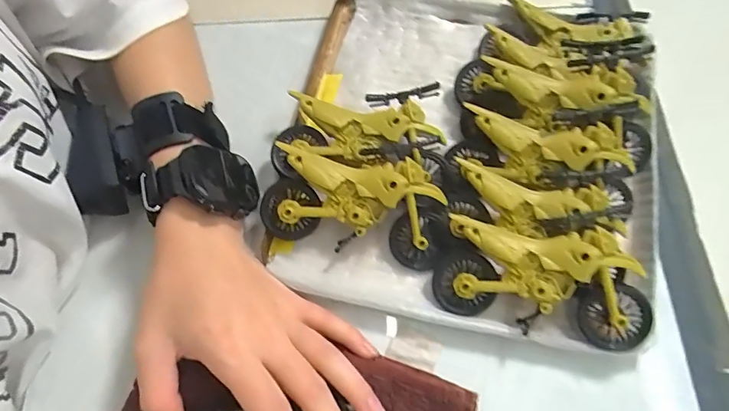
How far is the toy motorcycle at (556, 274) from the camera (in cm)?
25.2
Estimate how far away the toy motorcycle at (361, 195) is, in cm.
27.1
